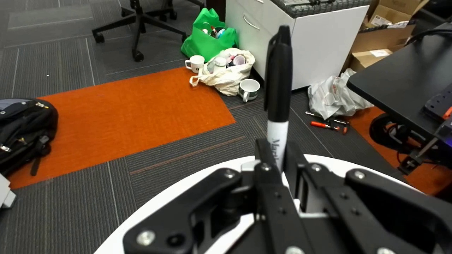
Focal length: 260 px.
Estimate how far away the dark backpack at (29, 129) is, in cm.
122.9
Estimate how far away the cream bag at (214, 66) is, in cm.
161.2
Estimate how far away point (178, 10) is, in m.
2.186
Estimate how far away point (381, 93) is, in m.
0.522
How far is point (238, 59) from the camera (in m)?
1.570
